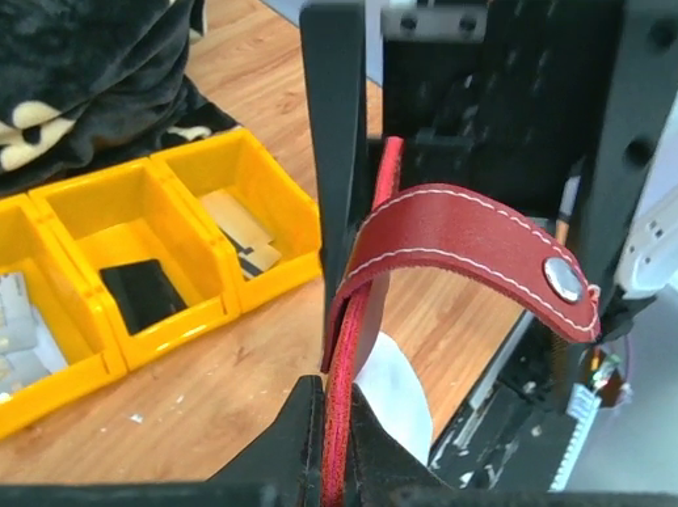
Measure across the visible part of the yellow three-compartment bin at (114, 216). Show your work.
Actual size ≈ 18.6 cm
Edges: (72, 180), (161, 353)
Size in the image = √((161 - 72)² + (353 - 180)²) = 195 px
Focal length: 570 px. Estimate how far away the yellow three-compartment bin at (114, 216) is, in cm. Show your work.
Distance = focal length · actual size / size in the image = 570 · 18.6 / 195 = 54.4 cm
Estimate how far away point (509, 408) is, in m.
0.623
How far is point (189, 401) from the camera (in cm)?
52.2
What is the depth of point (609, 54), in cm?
17.0
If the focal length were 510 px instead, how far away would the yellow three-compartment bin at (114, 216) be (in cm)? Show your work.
Distance = focal length · actual size / size in the image = 510 · 18.6 / 195 = 48.6 cm
